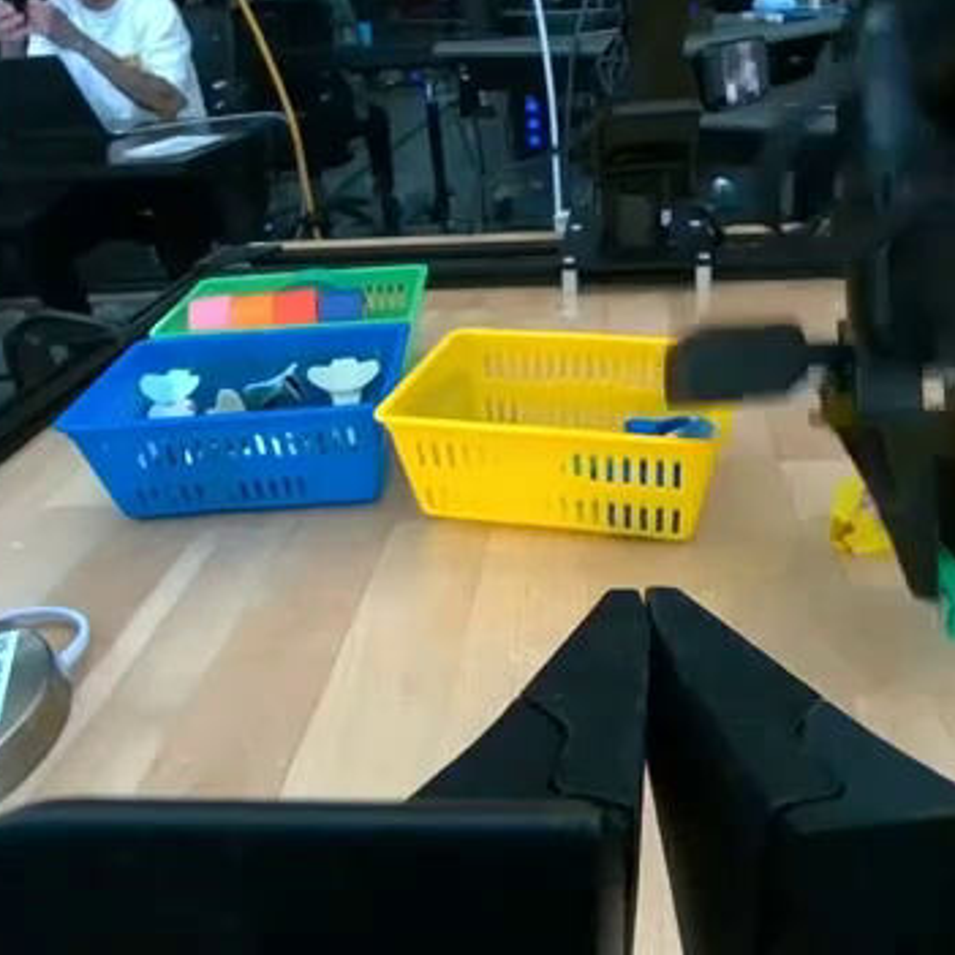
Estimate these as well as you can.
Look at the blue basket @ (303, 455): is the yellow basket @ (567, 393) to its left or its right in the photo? right
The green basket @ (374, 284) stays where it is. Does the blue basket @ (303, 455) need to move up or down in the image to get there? up
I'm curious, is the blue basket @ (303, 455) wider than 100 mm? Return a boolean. true
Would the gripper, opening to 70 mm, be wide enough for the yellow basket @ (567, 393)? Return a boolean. false
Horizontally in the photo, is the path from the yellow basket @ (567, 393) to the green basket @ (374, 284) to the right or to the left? left
